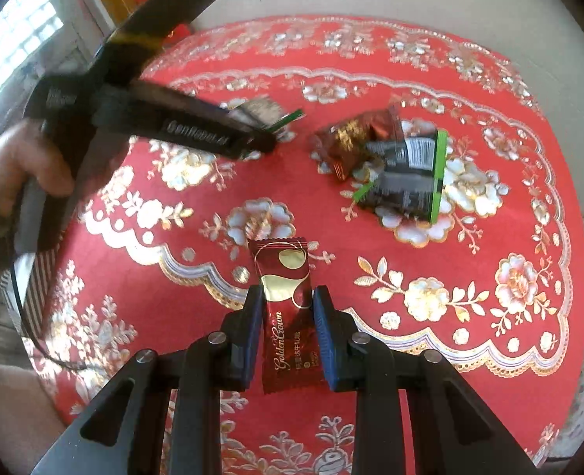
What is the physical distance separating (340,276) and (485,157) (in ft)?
0.585

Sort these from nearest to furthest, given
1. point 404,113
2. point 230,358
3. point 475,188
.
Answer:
point 230,358 < point 475,188 < point 404,113

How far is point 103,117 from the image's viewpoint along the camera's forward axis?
6.8 centimetres

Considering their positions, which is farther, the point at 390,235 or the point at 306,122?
the point at 306,122

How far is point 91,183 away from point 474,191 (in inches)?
10.71

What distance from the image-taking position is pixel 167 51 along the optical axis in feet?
1.422

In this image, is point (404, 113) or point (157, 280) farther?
point (404, 113)

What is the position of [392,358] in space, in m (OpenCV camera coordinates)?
(0.033, 0.040, 0.067)

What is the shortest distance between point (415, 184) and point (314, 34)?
0.359 meters

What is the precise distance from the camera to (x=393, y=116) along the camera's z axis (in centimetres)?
15.8

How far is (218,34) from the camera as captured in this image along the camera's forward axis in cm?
39.6

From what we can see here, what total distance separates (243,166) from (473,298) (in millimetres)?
203

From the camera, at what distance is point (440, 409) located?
4.5 cm

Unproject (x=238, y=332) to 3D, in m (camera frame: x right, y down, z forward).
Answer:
(-0.019, 0.035, 0.083)

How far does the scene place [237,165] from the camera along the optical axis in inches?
7.79

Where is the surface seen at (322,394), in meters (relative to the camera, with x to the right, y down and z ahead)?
(0.018, 0.092, 0.119)

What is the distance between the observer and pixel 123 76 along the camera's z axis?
0.222 ft

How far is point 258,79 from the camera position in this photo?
0.838ft

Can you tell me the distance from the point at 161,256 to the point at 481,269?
242mm

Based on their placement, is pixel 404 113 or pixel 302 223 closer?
pixel 302 223

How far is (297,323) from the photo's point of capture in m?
0.115

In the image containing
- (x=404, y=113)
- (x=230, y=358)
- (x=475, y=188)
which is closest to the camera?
(x=230, y=358)
